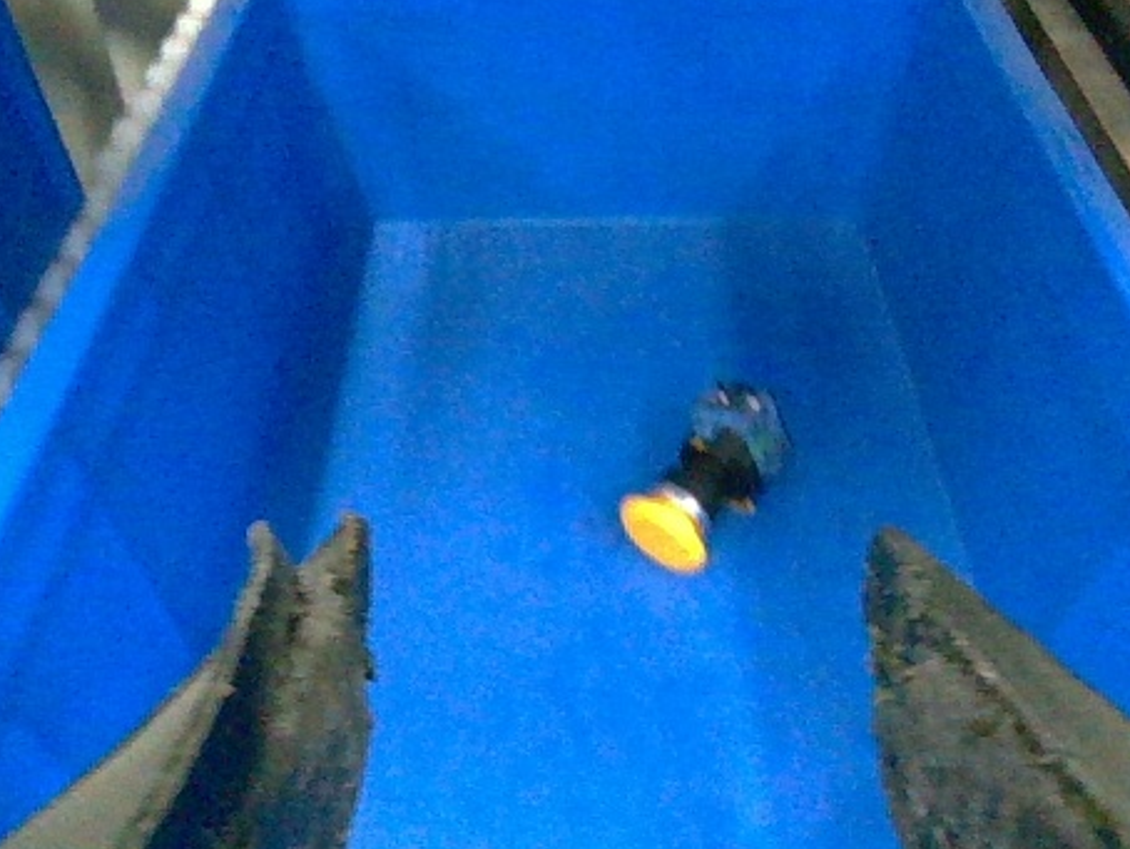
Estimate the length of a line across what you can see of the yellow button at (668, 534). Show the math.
Physical span ≈ 4.2 cm
Opposite edges: (623, 501), (705, 562)
Span in the image = √((705 - 623)² + (562 - 501)²) = 102 px
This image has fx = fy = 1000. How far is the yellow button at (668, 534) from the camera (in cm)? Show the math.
Depth = focal length × physical span / span in the image = 1000 × 4.2 / 102 = 41.2 cm
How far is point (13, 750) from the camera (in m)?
0.254
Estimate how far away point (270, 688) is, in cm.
7.5
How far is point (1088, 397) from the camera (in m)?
0.319
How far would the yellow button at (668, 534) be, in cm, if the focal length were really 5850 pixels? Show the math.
Depth = focal length × physical span / span in the image = 5850 × 4.2 / 102 = 240.9 cm
